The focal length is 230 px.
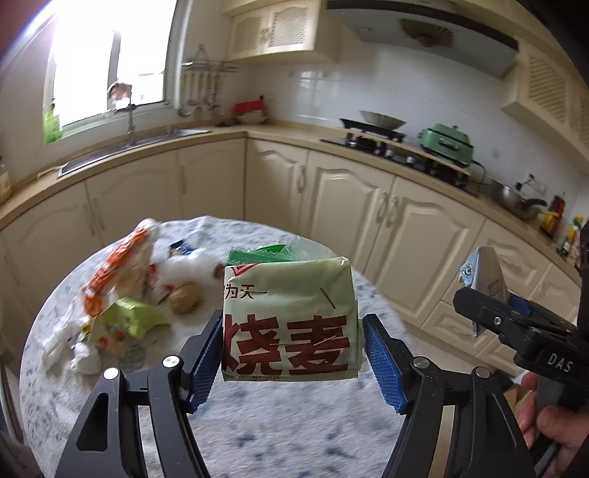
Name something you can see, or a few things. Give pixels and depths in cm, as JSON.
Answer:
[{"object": "pale green food packet", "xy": [289, 318], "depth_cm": 10.3}, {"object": "round table", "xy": [257, 434], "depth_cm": 18.4}]

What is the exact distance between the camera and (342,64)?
44.59 inches

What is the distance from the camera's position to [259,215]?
1409mm

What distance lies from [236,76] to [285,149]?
3.329ft

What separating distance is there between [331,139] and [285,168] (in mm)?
304

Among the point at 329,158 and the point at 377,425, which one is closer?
the point at 377,425

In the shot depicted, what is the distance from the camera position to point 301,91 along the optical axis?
139.2 cm

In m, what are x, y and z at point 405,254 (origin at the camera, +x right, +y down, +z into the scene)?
(0.506, -0.019, 1.006)

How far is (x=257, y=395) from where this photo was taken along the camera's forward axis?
0.220 meters

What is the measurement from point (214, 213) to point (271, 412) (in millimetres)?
1179

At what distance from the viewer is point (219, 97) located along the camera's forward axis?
54.25 inches

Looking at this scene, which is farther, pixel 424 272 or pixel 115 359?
pixel 424 272

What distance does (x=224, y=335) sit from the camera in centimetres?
10.0

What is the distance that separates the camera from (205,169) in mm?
1036

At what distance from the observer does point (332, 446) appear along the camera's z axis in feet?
0.579

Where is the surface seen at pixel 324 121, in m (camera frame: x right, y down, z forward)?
(0.200, -0.974, 1.438)

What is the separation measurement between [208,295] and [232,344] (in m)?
0.226

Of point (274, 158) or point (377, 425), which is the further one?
point (274, 158)
